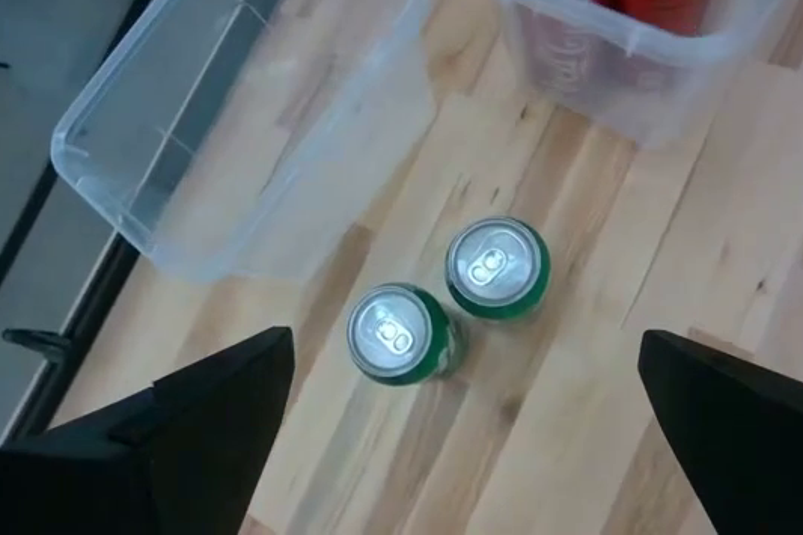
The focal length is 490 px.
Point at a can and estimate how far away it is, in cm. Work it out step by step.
Pixel: (497, 258)
Edges: (446, 268), (550, 268)
Apparent size = 550 - 446 = 104 px
Physical size ≈ 6.2 cm
Distance = focal length · physical size / apparent size = 490 · 6.2 / 104 = 29.2 cm
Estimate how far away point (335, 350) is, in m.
0.43
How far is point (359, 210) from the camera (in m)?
0.45
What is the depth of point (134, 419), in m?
0.06
